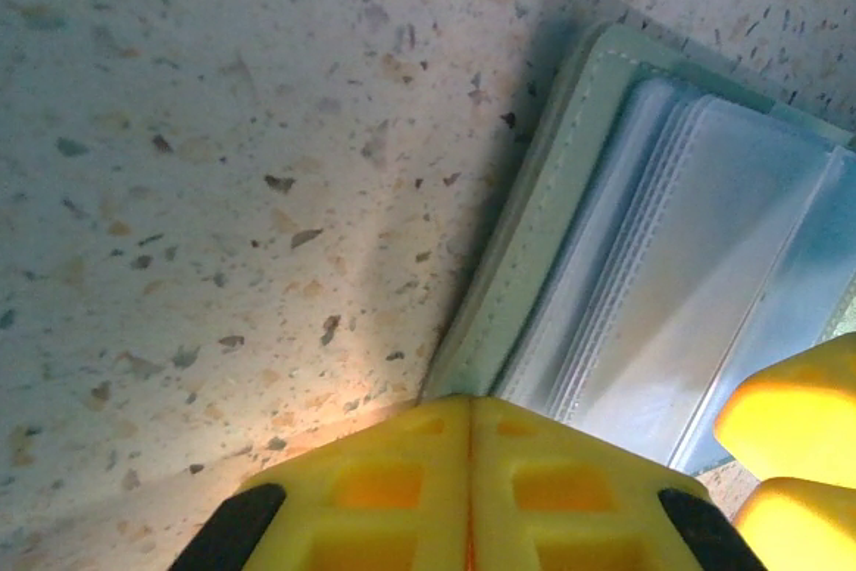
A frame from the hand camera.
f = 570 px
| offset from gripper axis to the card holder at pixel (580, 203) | Right: 2 cm / up: 4 cm. |
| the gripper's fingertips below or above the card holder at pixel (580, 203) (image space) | Below. |
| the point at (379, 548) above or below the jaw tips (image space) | Below. |
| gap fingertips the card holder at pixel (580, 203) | 4 cm. |
